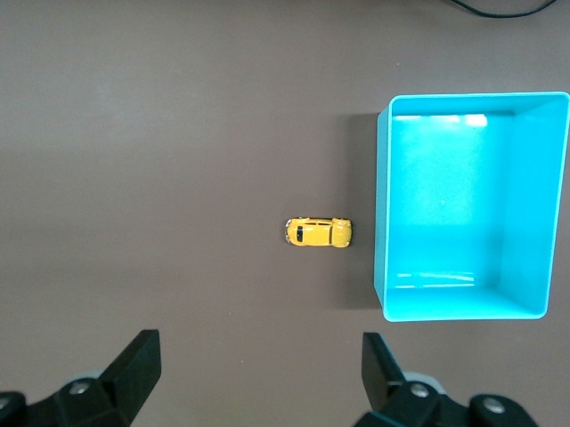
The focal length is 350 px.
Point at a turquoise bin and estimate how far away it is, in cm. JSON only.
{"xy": [469, 166], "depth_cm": 56.3}
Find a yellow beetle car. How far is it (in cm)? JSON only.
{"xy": [304, 231], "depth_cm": 55.1}
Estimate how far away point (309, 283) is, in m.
0.60
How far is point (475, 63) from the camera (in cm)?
53.8
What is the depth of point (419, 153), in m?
0.56
